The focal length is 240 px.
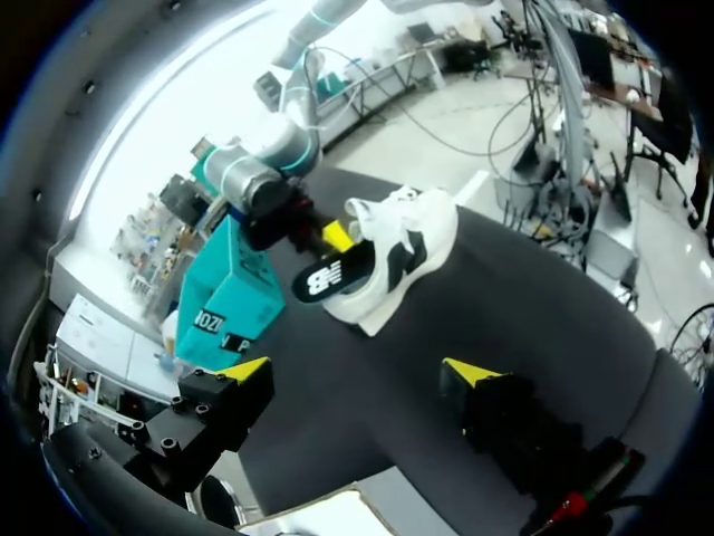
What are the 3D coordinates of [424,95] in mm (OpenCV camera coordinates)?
(1025, -2748, 2762)

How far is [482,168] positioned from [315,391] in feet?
5.955

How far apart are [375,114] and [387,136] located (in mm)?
924

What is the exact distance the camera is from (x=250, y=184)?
342 millimetres

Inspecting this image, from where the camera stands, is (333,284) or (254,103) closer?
(333,284)

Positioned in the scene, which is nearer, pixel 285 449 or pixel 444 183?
pixel 285 449

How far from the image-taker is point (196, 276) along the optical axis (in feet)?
2.377

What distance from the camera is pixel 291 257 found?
621 millimetres

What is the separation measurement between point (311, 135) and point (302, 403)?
0.506 metres

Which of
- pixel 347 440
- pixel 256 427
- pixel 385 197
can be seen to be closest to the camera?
pixel 347 440

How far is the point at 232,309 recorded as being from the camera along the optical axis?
1.475ft

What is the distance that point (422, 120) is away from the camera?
2317 mm

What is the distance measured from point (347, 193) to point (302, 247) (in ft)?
1.121

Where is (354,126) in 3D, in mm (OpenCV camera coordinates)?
(-55, -2188, 3021)

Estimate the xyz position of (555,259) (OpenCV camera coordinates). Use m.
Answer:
(0.295, -0.021, 0.261)

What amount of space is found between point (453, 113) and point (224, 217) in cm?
295.3

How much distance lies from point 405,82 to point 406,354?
4.222m

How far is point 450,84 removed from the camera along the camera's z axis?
2635 millimetres

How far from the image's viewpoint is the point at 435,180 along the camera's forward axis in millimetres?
1671

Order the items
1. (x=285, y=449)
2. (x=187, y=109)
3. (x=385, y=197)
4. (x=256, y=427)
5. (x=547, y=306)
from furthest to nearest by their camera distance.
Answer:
(x=187, y=109)
(x=385, y=197)
(x=256, y=427)
(x=285, y=449)
(x=547, y=306)

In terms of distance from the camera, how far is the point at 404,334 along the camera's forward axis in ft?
1.123

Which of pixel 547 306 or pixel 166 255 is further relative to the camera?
pixel 166 255

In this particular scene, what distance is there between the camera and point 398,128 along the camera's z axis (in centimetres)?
246.1
